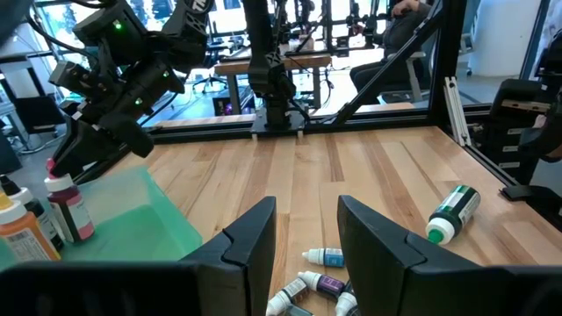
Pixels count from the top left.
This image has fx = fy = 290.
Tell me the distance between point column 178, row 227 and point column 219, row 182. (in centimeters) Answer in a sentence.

From point column 178, row 227 to point column 219, row 182 it is 16.1 cm.

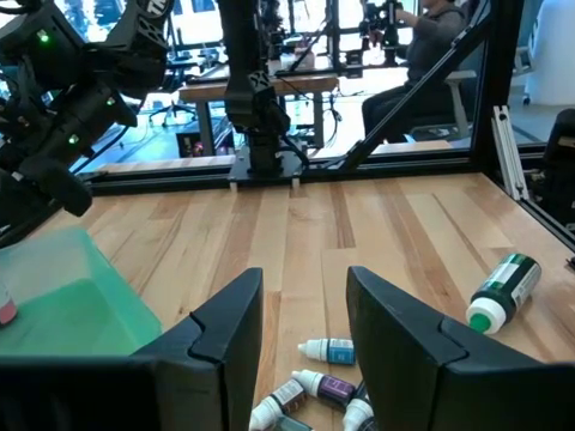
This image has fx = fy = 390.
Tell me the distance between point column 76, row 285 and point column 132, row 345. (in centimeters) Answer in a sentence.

From point column 76, row 285 to point column 132, row 345 it is 14.8 cm.

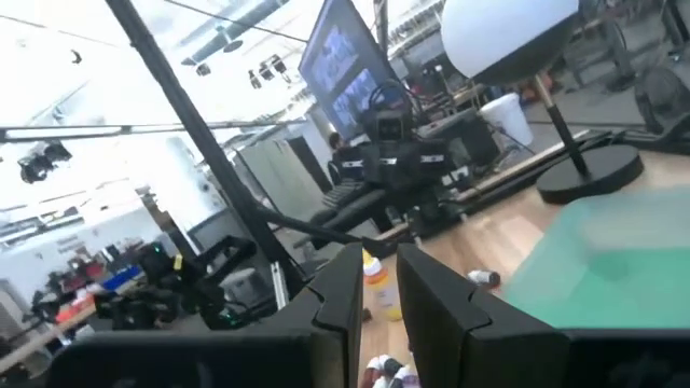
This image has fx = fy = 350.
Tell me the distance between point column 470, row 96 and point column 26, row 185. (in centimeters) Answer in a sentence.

From point column 470, row 96 to point column 26, row 185 it is 557.9 cm.

